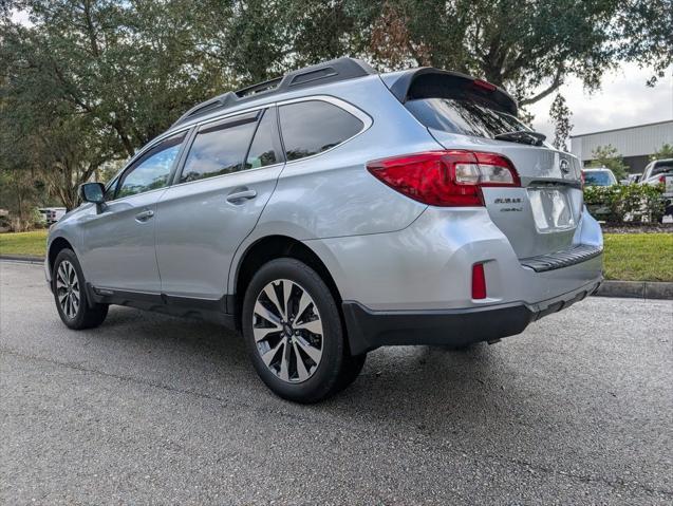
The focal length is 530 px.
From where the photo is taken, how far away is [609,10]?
9.85m

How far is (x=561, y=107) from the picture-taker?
13164mm

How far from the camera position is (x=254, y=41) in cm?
1056

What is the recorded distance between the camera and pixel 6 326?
5.60 metres

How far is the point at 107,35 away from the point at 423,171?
51.6 feet

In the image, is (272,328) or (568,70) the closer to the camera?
(272,328)

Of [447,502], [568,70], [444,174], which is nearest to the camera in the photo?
[447,502]

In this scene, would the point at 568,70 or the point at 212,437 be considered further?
the point at 568,70

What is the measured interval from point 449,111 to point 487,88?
725 mm

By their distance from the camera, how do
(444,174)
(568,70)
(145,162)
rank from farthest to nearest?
1. (568,70)
2. (145,162)
3. (444,174)

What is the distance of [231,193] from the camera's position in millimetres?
3420

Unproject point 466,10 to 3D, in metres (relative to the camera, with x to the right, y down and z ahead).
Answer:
(2.31, -4.32, 9.48)

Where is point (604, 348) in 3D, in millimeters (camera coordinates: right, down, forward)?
(2107, 747, 4184)

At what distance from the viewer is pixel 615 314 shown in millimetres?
5262

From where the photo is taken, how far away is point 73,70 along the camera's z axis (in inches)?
570

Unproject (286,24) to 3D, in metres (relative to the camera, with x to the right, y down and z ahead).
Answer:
(-0.95, -4.39, 10.24)

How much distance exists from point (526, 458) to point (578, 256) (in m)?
1.25

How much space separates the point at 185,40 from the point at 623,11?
1016 cm

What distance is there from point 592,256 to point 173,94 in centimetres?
1471

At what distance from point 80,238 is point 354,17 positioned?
706 centimetres

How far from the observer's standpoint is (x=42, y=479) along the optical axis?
242 centimetres

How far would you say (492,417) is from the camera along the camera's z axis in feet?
9.67

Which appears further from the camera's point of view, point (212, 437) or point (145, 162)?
point (145, 162)
